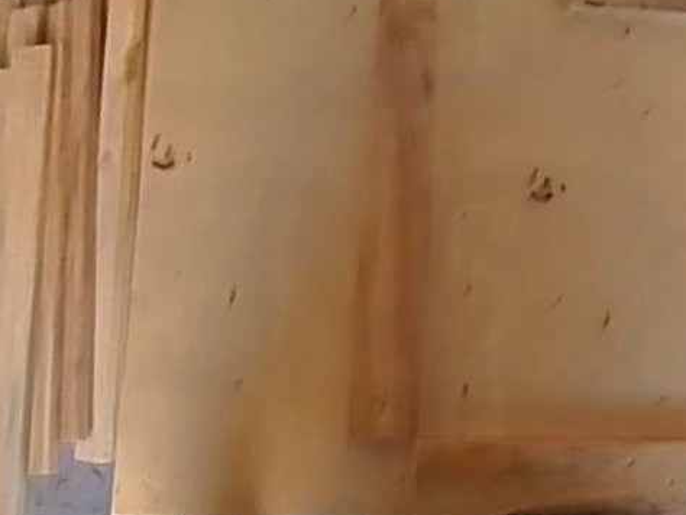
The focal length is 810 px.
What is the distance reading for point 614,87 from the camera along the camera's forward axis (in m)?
0.646

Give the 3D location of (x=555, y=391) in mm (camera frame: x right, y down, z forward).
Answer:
(172, 107, 634)

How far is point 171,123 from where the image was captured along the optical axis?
670mm

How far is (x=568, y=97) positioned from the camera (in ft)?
2.123

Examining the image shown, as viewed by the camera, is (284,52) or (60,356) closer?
(284,52)

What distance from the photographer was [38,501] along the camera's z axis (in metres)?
1.294

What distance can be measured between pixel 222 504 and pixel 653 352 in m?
0.354

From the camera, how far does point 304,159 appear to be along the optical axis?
65.7cm

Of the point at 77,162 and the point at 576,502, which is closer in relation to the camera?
the point at 576,502

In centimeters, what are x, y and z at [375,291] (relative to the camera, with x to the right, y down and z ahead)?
(3.0, 2.5, 63.8)

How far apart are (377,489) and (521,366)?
144mm

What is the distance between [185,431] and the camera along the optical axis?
2.165 feet

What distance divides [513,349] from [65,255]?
2.426 ft

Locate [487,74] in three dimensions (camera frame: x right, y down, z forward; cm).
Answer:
(12.0, -15.1, 64.8)

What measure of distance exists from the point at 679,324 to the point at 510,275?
0.148m

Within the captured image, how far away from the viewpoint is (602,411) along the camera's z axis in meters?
0.627

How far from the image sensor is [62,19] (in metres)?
1.237

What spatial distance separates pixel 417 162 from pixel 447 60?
0.089m

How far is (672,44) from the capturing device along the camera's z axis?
0.640m

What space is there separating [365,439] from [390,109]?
0.840 ft
